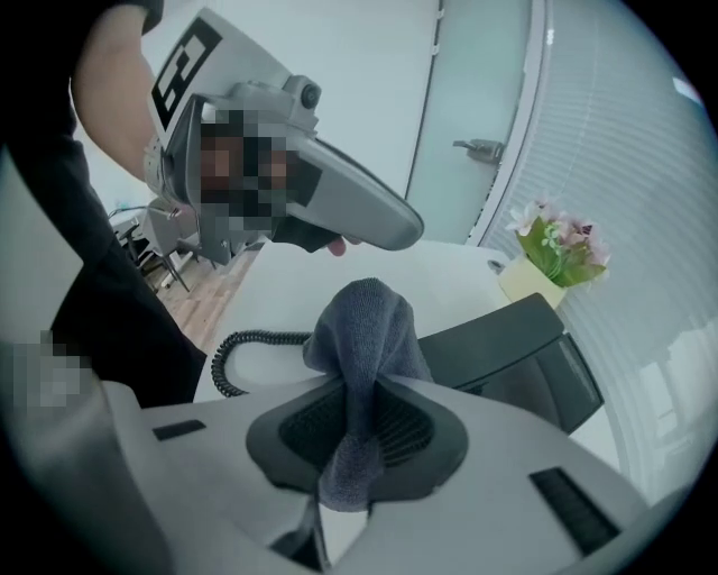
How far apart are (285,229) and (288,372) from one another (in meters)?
0.135

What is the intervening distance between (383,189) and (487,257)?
0.425 m

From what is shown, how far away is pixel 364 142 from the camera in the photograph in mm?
1022

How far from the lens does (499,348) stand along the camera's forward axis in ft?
0.356

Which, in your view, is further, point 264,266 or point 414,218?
point 264,266

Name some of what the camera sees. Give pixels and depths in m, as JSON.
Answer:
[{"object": "dark grey-blue cloth", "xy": [365, 337], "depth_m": 0.098}, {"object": "black desk phone", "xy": [505, 348], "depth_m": 0.106}]

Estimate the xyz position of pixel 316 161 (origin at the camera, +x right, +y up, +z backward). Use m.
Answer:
(-0.019, 0.055, -0.063)

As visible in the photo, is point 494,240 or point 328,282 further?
point 494,240

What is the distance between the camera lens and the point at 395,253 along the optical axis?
32.3 centimetres

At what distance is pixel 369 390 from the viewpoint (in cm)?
9.1

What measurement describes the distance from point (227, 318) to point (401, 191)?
1.492 meters

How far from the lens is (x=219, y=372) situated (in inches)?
5.07

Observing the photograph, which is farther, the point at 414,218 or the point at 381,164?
the point at 381,164

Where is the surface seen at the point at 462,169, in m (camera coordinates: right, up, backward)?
(0.437, 0.506, -0.574)

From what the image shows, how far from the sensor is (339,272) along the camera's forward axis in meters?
0.265

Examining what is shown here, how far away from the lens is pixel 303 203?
7.6cm

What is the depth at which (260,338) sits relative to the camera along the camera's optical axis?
6.40 inches

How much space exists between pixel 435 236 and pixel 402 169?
2.400 ft
